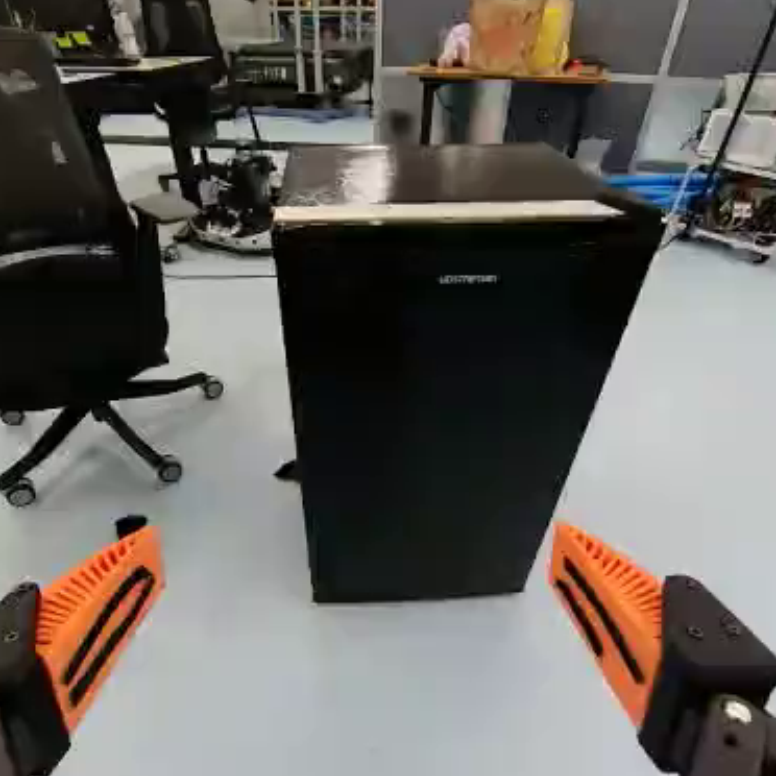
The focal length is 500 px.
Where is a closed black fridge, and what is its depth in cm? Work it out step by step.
Pixel: (462, 399)
Edge pixels: (288, 372), (608, 372)
Span in pixels = 608 - 288 = 320 px
Physical span: about 44.4 cm
Distance = focal length * physical span / span in pixels = 500 * 44.4 / 320 = 69.4 cm
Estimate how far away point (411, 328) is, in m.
0.638
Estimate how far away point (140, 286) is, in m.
1.125
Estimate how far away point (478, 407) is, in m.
0.728
